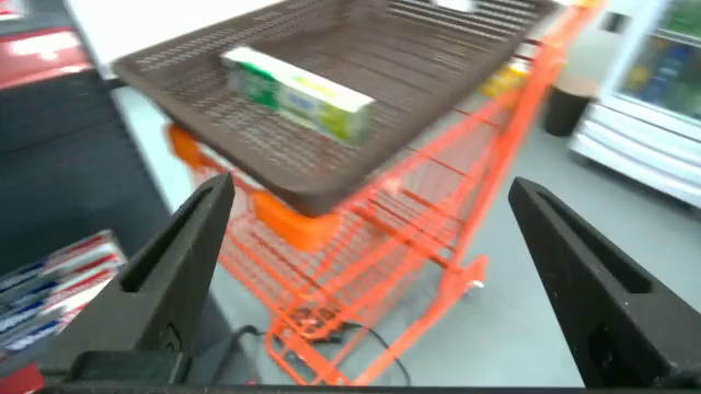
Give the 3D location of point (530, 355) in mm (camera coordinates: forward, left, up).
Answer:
(998, -510, -442)

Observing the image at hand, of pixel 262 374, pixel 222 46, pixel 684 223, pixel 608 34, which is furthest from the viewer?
pixel 608 34

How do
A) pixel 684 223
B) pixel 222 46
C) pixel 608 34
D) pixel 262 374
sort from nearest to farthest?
pixel 222 46
pixel 262 374
pixel 684 223
pixel 608 34

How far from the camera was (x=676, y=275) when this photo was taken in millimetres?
1171

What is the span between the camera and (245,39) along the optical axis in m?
0.49

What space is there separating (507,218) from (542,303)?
0.34 m

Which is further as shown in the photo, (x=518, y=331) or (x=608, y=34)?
(x=608, y=34)

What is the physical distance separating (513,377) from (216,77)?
101.9 cm

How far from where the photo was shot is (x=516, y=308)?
1093 mm

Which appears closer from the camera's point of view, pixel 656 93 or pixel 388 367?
pixel 388 367

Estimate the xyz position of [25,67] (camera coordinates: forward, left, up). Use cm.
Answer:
(35.7, 32.6, 13.3)

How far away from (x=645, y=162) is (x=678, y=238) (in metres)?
0.32

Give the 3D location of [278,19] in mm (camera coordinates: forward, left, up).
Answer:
(512, 101, 258)

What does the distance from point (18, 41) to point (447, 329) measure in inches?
42.43

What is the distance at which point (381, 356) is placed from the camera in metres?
0.96

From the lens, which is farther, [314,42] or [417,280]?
[417,280]

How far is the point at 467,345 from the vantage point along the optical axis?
1.02 metres

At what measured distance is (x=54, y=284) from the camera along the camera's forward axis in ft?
1.76

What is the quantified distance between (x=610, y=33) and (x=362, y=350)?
1.94m

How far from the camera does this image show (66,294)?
1.750ft

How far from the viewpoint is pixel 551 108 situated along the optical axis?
1.75 meters

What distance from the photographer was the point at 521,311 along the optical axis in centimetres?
108.5

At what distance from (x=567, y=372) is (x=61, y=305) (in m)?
1.16
